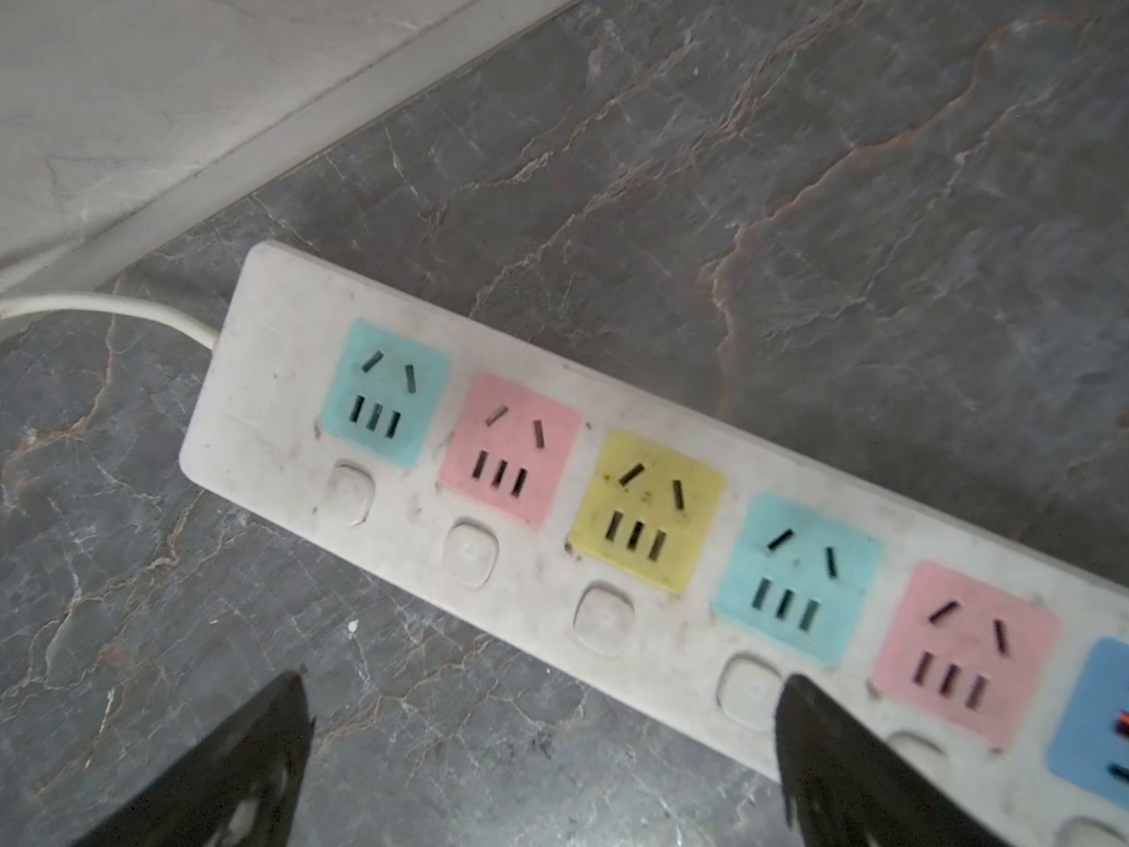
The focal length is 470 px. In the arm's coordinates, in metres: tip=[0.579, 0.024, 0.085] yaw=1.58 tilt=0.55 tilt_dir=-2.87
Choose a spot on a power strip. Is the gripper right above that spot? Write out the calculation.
Power strip: pixel (542, 542)
Spot straight below the gripper: (575, 621)
Gap right in the image ≈ -0.010 m
Gap up in the image ≈ 0.021 m
Image right, in the arm's axes = (cos(yaw), sin(yaw)) = (cos(1.58), sin(1.58)) = (-0.009, 1.000)
Image up, in the arm's axes = (-sin(yaw), cos(yaw)) = (-1.000, -0.009)
Move = gap right * image right + gap up * image up = -0.010 * (-0.009, 1.000) + 0.021 * (-1.000, -0.009) = (-0.021, -0.010) m
New position = tip + move = (0.579, 0.024) + (-0.021, -0.010) = (0.558, 0.014) m
Distance to move = sqrt((-0.021)^2 + (-0.010)^2) = 0.023 m
Lined up (within 0.02 m)? 0.023 >= 0.02, so no
